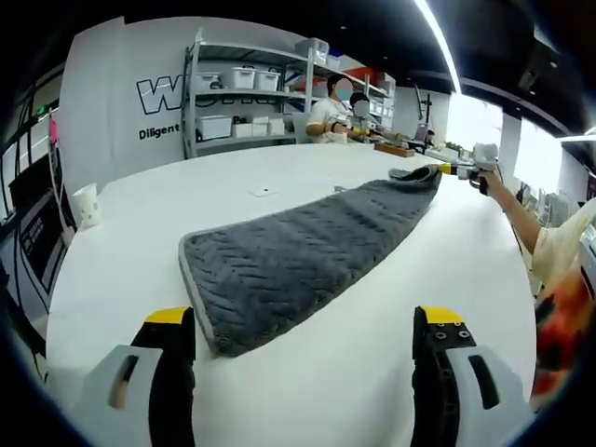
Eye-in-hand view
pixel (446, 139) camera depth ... 4.02 metres.
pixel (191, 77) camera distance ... 1.24 metres.
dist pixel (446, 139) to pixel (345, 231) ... 5.95 metres.
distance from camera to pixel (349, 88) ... 1.44 metres.
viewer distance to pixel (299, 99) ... 2.70 metres.
